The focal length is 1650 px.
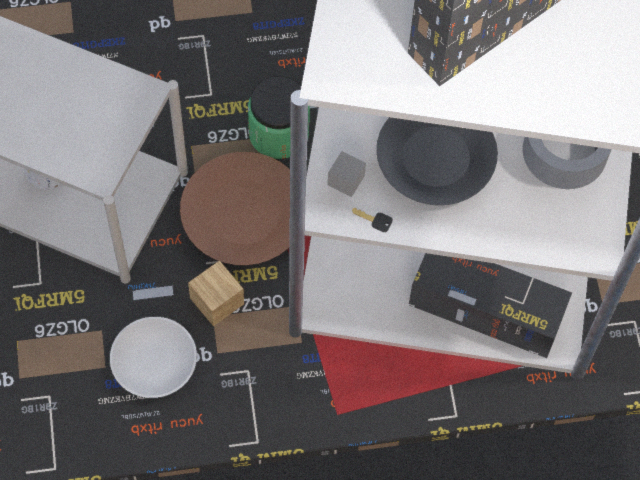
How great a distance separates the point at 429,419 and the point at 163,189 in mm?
512

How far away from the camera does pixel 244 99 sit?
2482 millimetres

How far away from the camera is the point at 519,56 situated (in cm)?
176.1

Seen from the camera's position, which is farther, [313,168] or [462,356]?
[462,356]

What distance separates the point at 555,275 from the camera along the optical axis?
235.5 centimetres

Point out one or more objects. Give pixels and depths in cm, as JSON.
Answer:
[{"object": "block", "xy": [346, 174], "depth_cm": 201.8}, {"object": "jar", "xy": [272, 116], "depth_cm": 235.5}]

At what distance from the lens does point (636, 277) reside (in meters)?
2.371

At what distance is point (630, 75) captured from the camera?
1.753 m

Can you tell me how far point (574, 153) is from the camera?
2.076m

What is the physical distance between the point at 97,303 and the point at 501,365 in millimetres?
575

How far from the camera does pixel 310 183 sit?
205.0 cm

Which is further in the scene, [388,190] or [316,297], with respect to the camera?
[316,297]

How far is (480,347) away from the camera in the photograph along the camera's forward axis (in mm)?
2306

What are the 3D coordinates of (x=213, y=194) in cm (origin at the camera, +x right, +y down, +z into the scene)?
(-15.5, -6.6, 240.7)

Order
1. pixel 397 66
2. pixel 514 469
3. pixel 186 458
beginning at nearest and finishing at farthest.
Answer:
pixel 397 66 < pixel 186 458 < pixel 514 469

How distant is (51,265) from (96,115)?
0.285m

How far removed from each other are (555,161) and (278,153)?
533 millimetres

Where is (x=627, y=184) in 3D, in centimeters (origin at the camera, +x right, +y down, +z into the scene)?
(38.3, -6.9, 205.9)
